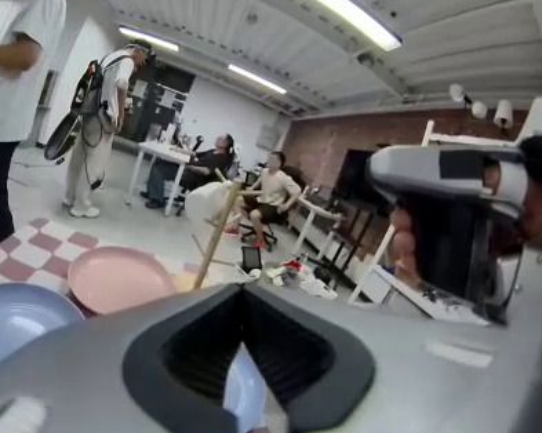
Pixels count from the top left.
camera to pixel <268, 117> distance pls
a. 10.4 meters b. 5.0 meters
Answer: b.
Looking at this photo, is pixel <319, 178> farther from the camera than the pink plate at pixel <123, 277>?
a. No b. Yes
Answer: b.
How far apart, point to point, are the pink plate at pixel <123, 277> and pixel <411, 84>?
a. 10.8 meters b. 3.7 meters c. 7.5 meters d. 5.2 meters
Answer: b.
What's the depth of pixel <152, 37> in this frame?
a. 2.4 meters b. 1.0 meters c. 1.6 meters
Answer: a.
